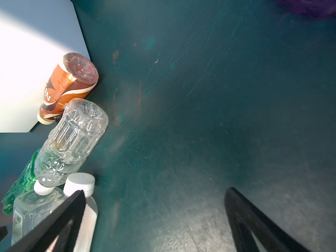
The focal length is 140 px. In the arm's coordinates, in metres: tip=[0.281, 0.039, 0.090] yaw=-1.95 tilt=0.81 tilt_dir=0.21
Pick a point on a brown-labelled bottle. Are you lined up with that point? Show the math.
Brown-labelled bottle: pixel (65, 87)
Where the gripper would land if lowered straight down: (183, 174)
Offset right in the image ≈ -0.154 m
Offset up in the image ≈ 0.111 m
Image right, in the arm's axes = (cos(yaw), sin(yaw)) = (cos(-1.95), sin(-1.95)) = (-0.370, -0.929)
Image up, in the arm's axes = (-sin(yaw), cos(yaw)) = (0.929, -0.370)
Move = offset right × image right + offset up × image up = -0.154 × (-0.370, -0.929) + 0.111 × (0.929, -0.370) = (0.160, 0.102) m
Goal = tip + move = (0.281, 0.039) + (0.160, 0.102) = (0.441, 0.141) m
Length of the move = √(0.160² + 0.102²) = 0.190 m
Lined up (within 0.02 m)? 0.190 ≥ 0.02, so no
